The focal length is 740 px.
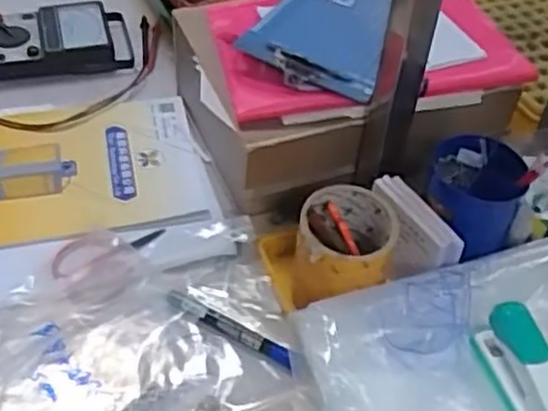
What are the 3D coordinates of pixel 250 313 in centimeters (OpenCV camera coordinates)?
(-2.3, 10.0, 71.2)

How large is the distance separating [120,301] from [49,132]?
0.274m

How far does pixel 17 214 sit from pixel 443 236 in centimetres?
44.0

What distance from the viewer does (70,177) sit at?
32.35 inches

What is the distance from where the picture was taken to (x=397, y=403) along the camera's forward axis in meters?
0.611

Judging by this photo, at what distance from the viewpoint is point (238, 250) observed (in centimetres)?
74.1

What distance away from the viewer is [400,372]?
0.631 m

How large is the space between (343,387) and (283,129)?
24.9 centimetres

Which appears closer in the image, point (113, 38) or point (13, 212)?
point (13, 212)

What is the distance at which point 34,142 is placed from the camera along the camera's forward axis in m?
0.863

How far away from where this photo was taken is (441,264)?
67.4 centimetres

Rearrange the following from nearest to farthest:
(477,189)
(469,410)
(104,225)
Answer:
(469,410), (477,189), (104,225)

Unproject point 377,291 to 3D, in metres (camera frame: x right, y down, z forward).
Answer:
(0.088, 0.072, 0.649)

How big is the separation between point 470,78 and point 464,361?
0.276 meters

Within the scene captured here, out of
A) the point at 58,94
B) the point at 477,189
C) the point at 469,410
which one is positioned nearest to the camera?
the point at 469,410

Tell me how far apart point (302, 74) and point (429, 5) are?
0.505 ft

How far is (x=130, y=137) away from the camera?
87.0 cm

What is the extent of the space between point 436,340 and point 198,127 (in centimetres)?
41.0

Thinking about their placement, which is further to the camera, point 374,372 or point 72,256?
point 72,256

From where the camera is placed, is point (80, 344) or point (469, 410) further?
point (80, 344)

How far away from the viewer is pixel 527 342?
60.6 cm

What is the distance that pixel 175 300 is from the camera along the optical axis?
0.712 m

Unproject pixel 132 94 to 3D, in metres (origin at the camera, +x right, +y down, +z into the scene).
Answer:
(-0.183, -0.143, 0.934)
